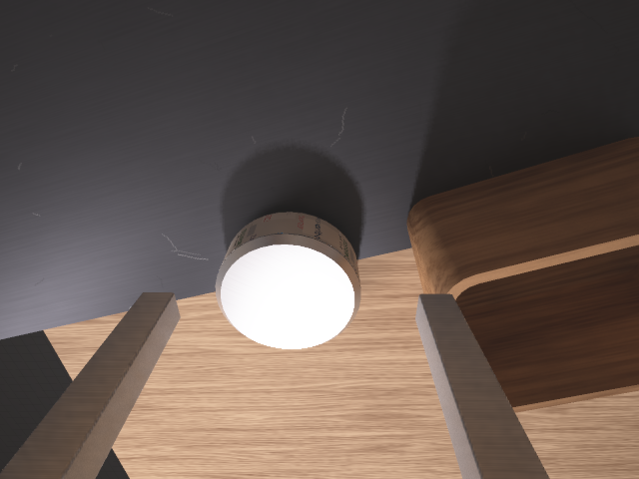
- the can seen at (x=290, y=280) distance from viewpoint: 20 centimeters.
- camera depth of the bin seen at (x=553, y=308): 23 centimeters.
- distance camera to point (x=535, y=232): 16 centimeters.
